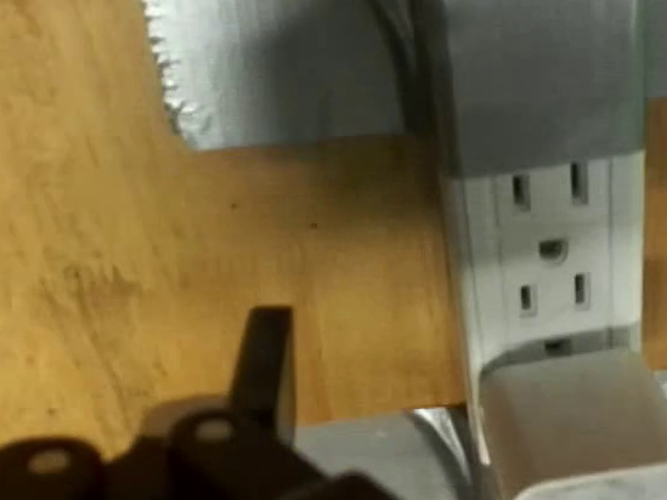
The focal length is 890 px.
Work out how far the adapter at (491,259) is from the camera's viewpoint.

0.207 m

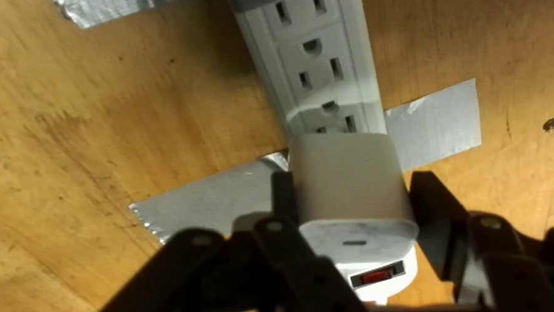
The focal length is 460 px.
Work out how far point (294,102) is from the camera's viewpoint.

0.188 m

